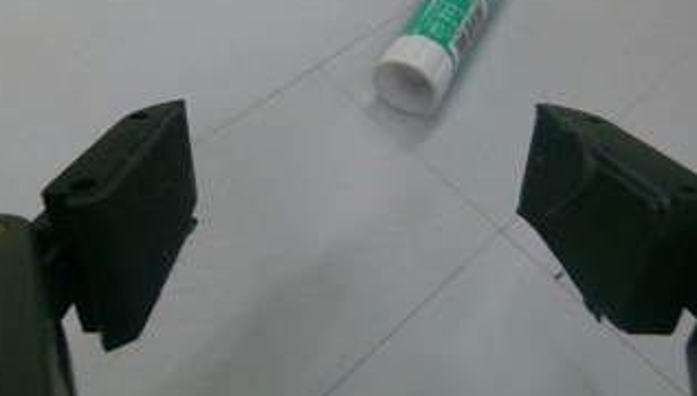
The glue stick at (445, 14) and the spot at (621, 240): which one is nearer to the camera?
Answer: the spot at (621, 240)
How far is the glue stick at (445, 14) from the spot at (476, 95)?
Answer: approx. 3.3 cm
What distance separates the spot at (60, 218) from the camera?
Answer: approx. 7.2 cm
